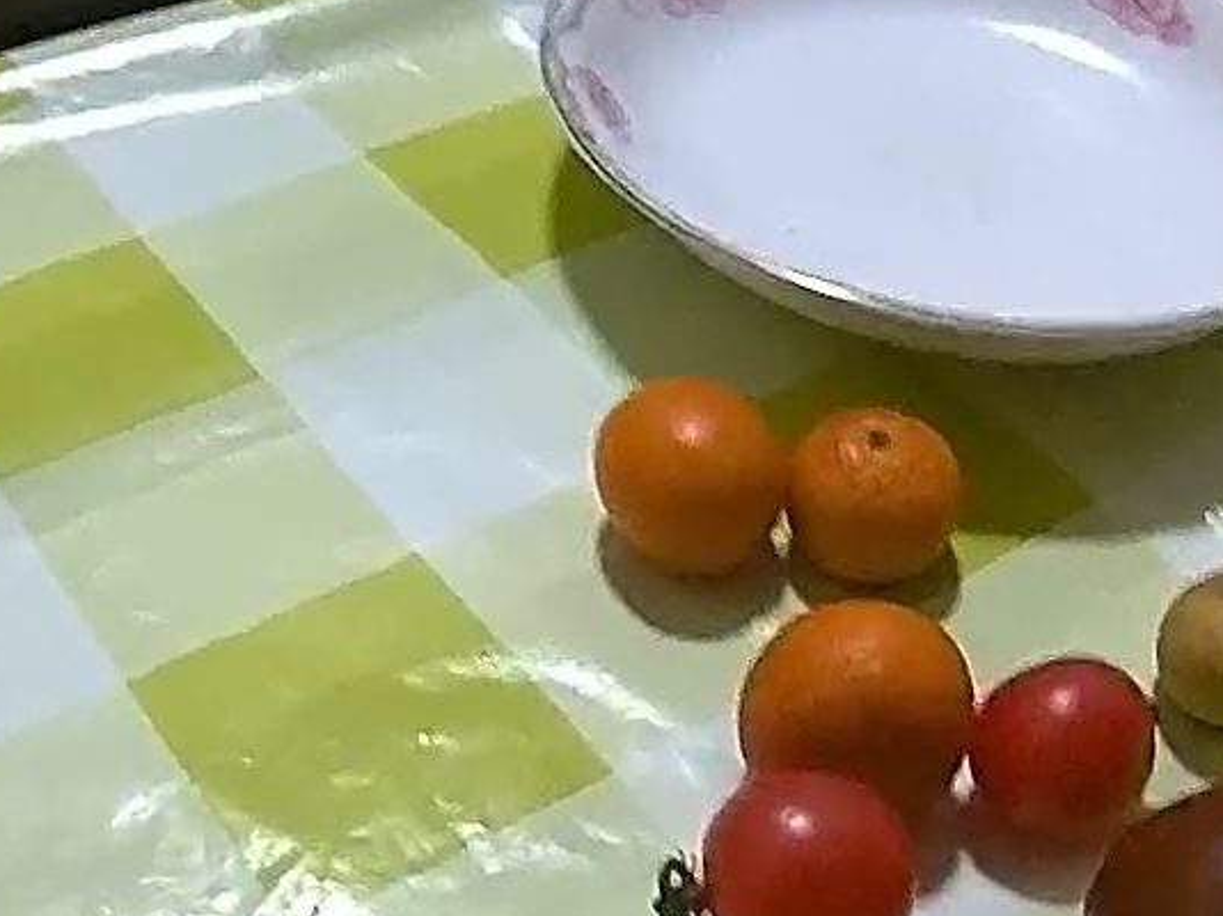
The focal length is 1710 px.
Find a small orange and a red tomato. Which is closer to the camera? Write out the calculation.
Small orange: pixel (683, 461), depth ≈ 27.1 cm
Red tomato: pixel (1063, 740), depth ≈ 22.9 cm
Comparison: 22.9 < 27.1
Closer to the camera: red tomato
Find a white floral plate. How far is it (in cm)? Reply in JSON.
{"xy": [949, 120], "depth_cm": 36.5}
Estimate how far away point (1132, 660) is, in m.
0.27
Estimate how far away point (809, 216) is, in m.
0.34
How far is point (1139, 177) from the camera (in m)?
0.35
